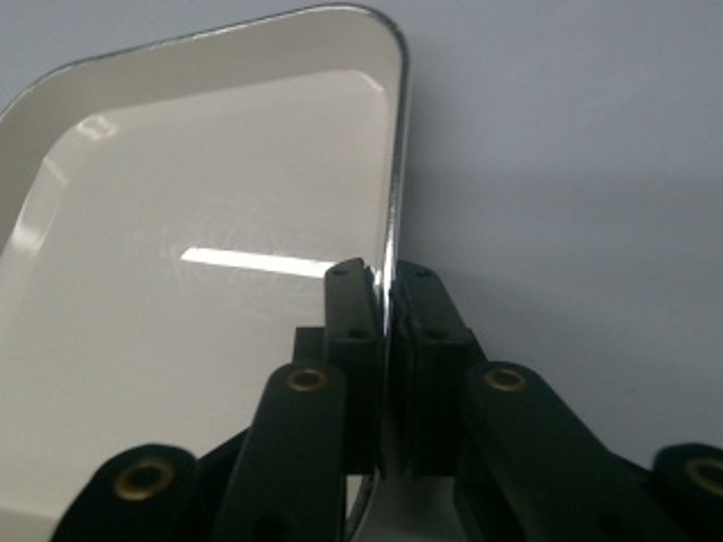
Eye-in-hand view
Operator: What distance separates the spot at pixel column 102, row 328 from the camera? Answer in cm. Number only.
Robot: 14.5
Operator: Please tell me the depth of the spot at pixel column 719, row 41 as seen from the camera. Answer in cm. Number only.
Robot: 12.5
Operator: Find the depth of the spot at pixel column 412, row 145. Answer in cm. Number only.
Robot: 13.6
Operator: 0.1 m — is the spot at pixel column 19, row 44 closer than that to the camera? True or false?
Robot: false
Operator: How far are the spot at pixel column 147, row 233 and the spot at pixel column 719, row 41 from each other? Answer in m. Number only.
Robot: 0.167
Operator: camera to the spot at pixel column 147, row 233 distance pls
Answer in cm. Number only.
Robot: 15.7
